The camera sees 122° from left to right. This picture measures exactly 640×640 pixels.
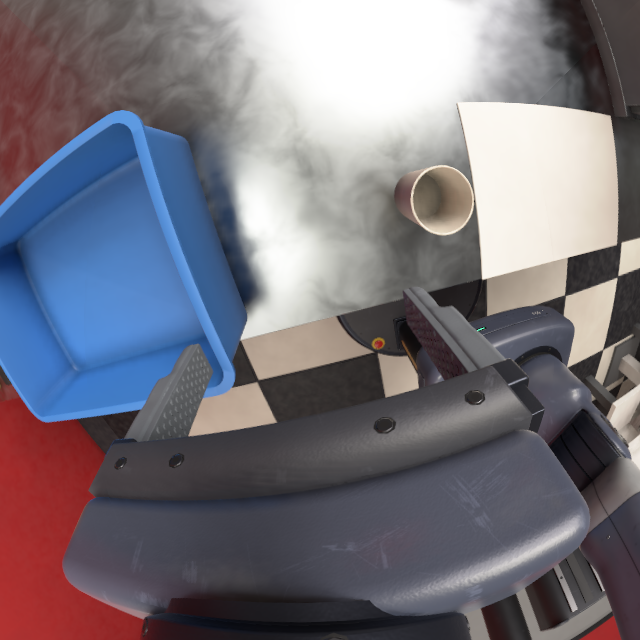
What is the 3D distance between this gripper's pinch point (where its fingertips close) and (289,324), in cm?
23.9

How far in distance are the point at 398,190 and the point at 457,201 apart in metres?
0.067

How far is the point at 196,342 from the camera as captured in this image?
378 millimetres

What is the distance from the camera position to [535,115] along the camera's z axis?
0.267 m

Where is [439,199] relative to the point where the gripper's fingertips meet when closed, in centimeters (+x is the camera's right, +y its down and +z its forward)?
(15.2, -15.1, 16.4)

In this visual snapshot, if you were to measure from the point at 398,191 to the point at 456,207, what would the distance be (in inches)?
2.62

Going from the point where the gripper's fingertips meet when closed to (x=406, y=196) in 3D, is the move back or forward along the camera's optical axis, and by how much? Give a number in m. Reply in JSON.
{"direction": "forward", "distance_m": 0.116}

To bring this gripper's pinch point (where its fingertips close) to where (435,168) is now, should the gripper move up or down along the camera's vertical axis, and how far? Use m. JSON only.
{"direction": "up", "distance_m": 0.155}

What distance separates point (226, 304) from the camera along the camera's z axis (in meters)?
0.311

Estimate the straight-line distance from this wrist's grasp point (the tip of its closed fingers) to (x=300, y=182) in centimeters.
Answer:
22.8

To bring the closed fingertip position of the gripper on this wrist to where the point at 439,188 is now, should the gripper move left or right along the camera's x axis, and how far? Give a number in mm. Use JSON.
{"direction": "right", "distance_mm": 152}

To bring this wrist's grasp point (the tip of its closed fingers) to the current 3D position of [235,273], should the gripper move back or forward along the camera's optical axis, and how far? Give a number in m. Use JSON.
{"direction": "forward", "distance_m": 0.202}

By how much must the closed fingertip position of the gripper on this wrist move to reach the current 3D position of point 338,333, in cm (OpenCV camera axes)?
(9.4, 5.4, 120.2)

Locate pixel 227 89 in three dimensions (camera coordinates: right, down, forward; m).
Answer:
(-0.105, -0.261, 0.259)

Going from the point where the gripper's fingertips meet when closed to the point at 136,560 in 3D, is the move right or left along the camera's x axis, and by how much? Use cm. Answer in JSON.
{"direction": "left", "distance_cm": 2.6}

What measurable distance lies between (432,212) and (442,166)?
0.087 m

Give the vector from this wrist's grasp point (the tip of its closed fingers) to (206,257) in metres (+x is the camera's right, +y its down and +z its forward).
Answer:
(-0.104, -0.070, 0.127)

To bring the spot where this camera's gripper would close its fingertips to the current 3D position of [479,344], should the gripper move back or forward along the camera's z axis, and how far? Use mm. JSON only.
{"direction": "back", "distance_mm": 64}

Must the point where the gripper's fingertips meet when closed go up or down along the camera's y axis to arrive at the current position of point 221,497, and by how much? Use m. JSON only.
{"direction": "down", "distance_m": 0.030}

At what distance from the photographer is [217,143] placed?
28.7cm
